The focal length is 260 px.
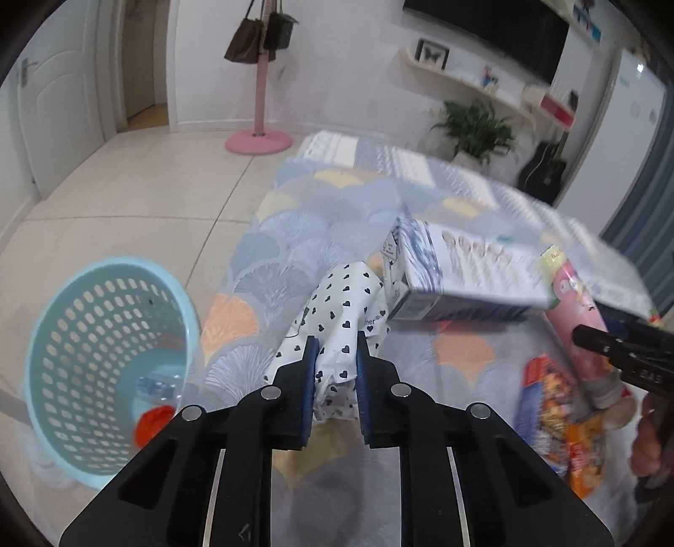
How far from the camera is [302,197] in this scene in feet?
0.816

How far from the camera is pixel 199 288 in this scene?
2.009 feet

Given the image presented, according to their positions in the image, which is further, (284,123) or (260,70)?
(284,123)

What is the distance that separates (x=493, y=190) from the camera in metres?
0.389

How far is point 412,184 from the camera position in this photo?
31.1cm

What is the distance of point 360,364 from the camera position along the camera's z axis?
0.313ft

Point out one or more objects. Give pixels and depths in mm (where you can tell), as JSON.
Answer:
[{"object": "pink coat stand", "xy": [259, 139], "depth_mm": 1192}, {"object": "patterned bedspread", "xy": [320, 236], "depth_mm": 216}, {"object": "light blue perforated basket", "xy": [63, 320]}]

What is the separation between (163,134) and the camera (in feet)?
4.201

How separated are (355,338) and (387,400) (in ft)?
0.123

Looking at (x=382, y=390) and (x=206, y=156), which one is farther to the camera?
(x=206, y=156)

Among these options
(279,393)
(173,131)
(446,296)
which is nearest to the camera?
(279,393)

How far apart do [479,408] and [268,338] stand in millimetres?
122

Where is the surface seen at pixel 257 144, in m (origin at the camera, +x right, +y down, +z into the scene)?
(-0.407, -0.679, 1.155)

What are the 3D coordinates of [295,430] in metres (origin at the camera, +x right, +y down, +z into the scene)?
(-0.012, 0.043, 0.064)

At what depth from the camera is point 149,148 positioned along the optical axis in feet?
3.698

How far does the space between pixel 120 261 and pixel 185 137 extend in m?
1.480

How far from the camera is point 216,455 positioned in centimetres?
6.0

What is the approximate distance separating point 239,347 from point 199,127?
1.738 meters
